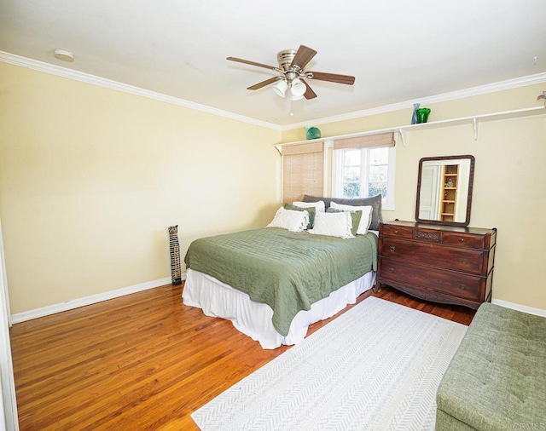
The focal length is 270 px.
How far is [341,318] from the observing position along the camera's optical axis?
268 cm

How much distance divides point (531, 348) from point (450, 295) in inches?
57.1

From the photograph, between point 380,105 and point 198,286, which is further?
point 380,105

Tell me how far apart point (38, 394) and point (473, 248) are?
3695 millimetres

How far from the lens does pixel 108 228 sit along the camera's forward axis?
120 inches

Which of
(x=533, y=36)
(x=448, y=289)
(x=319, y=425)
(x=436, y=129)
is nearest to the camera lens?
(x=319, y=425)

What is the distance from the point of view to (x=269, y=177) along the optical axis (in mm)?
4910

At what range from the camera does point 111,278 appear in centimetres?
312

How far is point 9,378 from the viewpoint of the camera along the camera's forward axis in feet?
3.78

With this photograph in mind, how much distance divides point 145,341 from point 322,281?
1.63 m

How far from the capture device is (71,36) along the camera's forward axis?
2.04m

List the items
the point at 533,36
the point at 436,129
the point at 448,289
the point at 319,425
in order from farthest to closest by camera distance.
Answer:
1. the point at 436,129
2. the point at 448,289
3. the point at 533,36
4. the point at 319,425

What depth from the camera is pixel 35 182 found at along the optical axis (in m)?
2.58

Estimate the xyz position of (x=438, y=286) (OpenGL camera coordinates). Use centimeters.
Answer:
(175, -75, -281)

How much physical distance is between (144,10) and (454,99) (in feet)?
10.8

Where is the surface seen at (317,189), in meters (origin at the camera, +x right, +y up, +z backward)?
(0.76, 0.44, -4.48)

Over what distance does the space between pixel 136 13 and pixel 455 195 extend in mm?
3547

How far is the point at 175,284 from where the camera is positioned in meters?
3.57

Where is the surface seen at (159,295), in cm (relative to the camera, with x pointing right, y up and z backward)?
(-136, -97, -321)

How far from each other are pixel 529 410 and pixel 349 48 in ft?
7.98

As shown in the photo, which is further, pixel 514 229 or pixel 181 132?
pixel 181 132

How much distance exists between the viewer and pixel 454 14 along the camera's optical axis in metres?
1.73

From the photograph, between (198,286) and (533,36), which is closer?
(533,36)
